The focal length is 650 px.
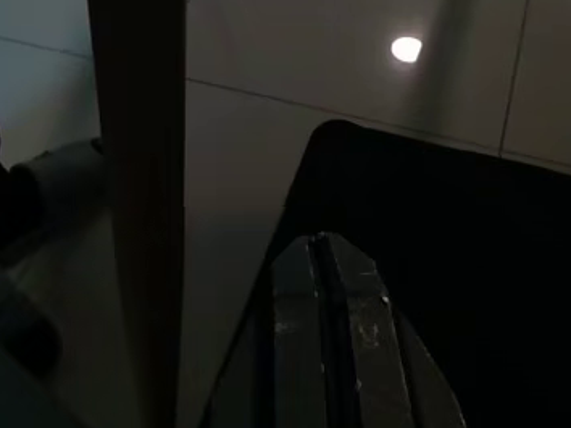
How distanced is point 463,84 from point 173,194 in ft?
2.332

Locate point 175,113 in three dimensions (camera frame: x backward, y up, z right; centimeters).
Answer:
(-35.0, 5.5, -6.0)

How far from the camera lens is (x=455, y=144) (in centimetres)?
93.2

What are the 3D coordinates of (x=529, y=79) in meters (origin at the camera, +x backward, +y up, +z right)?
(-0.988, 0.206, 0.374)

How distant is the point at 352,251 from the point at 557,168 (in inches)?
34.81

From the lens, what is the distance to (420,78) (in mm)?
1002

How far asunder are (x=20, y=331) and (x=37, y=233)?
171mm

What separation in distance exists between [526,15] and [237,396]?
112.1 cm

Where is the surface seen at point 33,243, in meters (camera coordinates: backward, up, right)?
(-0.878, -0.039, -0.343)

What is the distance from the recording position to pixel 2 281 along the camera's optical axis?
774 millimetres

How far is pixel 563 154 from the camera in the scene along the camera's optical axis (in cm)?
91.4

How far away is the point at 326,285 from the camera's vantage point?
0.296ft

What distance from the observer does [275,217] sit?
882 millimetres

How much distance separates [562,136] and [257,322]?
941 mm

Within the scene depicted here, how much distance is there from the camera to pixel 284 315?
0.085 m

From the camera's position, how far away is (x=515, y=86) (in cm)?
98.3

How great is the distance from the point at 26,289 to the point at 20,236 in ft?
0.232

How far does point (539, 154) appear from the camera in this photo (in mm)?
916
